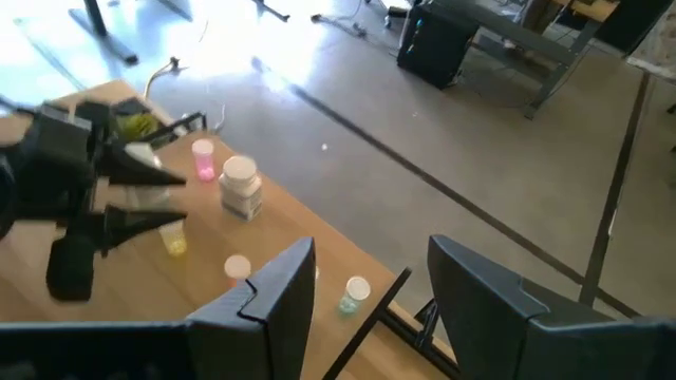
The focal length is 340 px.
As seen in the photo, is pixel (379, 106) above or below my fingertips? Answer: above
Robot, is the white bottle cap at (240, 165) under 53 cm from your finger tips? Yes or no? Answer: yes
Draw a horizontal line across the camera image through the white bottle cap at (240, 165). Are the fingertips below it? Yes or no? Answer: yes
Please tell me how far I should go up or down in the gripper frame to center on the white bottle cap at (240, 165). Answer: 6.3 cm down
